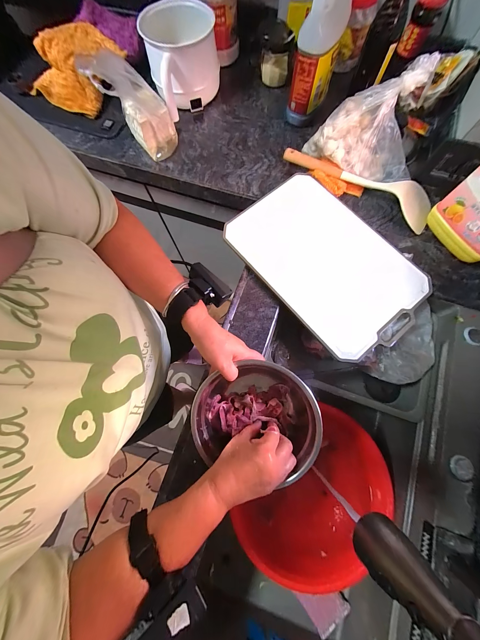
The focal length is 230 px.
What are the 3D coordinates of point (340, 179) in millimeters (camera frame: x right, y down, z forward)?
(228, -320, 515)

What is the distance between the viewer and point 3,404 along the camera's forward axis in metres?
0.16

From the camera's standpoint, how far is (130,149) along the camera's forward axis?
58.4cm

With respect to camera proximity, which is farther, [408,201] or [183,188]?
[183,188]

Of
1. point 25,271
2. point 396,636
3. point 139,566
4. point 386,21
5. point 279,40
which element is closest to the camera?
point 25,271

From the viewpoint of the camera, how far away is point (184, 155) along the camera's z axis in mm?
578

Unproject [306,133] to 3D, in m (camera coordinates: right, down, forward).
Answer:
(0.170, -0.477, 0.581)

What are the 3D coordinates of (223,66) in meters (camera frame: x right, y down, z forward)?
(-0.052, -0.778, 0.695)

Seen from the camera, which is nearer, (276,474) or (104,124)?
(276,474)

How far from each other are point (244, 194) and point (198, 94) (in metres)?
0.32

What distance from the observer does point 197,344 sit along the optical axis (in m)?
0.31

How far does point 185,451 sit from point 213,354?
0.708 feet

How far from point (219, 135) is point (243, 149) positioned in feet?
0.27

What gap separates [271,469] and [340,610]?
463 millimetres

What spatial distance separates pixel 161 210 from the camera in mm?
746

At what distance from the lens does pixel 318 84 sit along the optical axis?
51.5 cm

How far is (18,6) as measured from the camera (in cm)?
66.3

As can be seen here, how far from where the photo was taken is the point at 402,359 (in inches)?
17.87

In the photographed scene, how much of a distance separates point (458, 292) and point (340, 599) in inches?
26.67

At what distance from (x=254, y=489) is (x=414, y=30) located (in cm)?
101.5

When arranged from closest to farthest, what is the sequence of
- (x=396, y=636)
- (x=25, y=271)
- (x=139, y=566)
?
(x=25, y=271)
(x=139, y=566)
(x=396, y=636)

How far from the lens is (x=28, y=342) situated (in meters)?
0.17

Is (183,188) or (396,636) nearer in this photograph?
(396,636)
